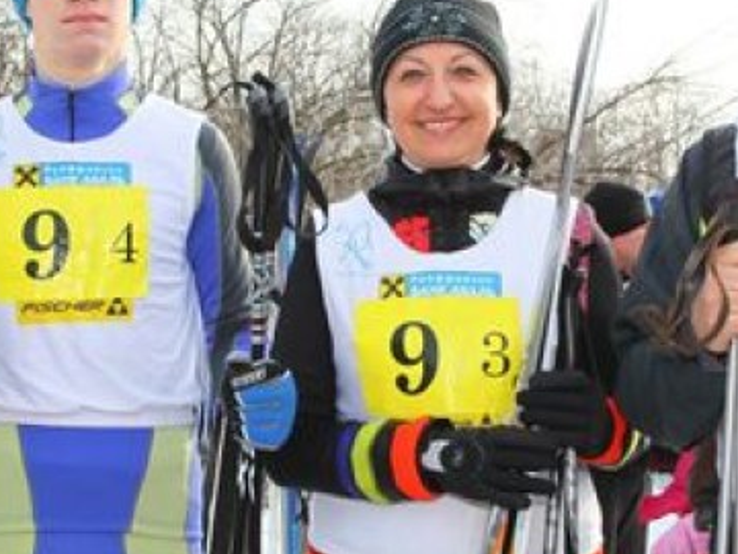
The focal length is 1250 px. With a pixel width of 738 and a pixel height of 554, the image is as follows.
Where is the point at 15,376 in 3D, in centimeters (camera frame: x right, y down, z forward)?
(-73, 20, 259)

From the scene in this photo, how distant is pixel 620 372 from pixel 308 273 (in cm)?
66

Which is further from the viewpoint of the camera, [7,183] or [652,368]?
[7,183]

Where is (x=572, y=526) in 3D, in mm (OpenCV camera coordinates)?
(378, 461, 2307)

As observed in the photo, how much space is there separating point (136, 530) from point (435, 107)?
1.04 m

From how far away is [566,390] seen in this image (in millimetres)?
2187

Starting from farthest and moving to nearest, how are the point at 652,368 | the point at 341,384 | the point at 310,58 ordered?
the point at 310,58, the point at 341,384, the point at 652,368

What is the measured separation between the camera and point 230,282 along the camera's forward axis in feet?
8.98

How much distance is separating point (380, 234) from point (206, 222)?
47 centimetres

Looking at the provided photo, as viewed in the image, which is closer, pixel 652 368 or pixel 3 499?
pixel 652 368

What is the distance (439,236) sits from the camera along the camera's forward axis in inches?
94.1

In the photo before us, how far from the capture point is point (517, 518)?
2.25 m

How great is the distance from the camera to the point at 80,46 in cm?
266

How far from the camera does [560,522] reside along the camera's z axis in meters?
2.32

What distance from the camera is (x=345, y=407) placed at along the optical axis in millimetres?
2445

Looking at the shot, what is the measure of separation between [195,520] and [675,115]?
2362cm

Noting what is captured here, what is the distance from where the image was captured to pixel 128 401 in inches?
102

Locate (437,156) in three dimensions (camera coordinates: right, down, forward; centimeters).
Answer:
(13, -23, 239)

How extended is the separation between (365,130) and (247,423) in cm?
1895

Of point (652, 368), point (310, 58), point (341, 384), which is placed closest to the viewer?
point (652, 368)

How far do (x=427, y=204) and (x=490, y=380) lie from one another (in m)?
0.36

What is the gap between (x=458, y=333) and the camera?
2.32m

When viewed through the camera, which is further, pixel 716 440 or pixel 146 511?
pixel 146 511
